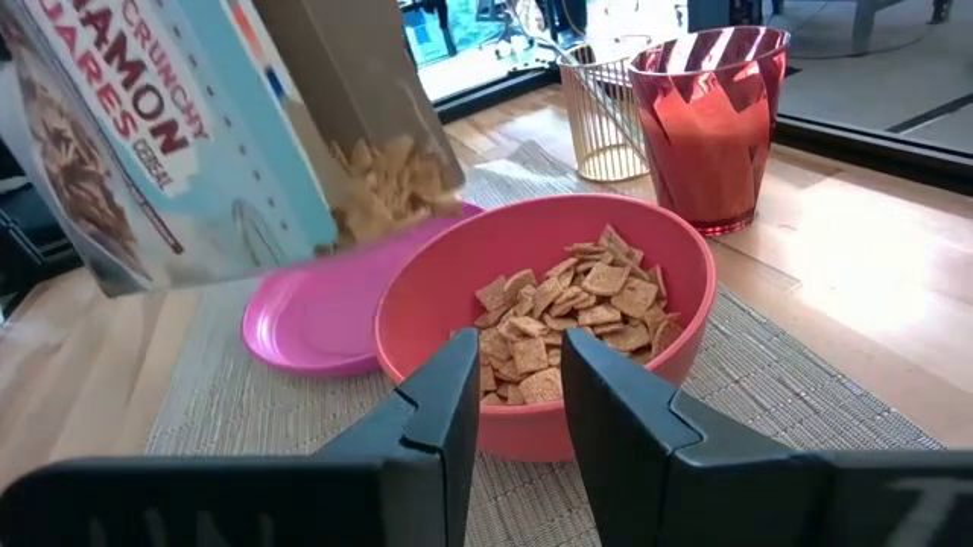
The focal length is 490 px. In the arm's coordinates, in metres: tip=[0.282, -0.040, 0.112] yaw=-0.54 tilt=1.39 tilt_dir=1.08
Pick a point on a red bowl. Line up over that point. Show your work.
Red bowl: pixel (548, 306)
Spot straight below the gripper: below the picture
Offset right in the picture ≈ 0.000 m
Offset up in the picture ≈ 0.134 m
Picture right, in the arm's axes = (cos(yaw), sin(yaw)) = (cos(-0.54), sin(-0.54)) = (0.858, -0.514)
Picture up, in the arm's axes = (-sin(yaw), cos(yaw)) = (0.514, 0.858)
Move = offset right × picture right + offset up × picture up = 0.000 × (0.858, -0.514) + 0.134 × (0.514, 0.858) = (0.069, 0.115) m
New position = tip + move = (0.282, -0.040) + (0.069, 0.115) = (0.351, 0.075) m
Distance to move = √(0.069² + 0.115²) = 0.134 m
Lined up before the move (within 0.02 m)? 0.134 ≥ 0.02, so no
